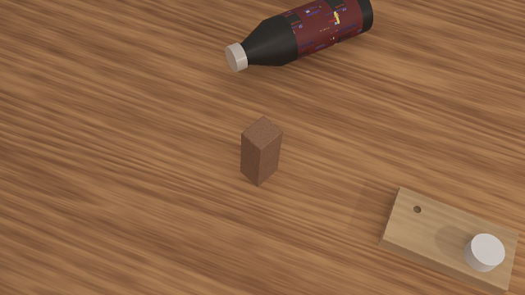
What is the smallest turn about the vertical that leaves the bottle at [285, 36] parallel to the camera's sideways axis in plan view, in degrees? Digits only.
29

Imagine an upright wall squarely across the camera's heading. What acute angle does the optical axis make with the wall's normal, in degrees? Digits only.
59

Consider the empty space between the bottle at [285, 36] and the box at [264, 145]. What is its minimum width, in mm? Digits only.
97

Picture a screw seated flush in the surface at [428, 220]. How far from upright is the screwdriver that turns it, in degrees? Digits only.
0

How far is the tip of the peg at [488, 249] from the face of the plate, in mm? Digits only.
18

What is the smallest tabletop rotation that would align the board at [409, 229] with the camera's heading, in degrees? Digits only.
71

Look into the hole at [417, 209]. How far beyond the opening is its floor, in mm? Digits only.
5

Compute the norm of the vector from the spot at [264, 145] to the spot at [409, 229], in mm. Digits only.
161

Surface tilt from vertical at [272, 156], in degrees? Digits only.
0

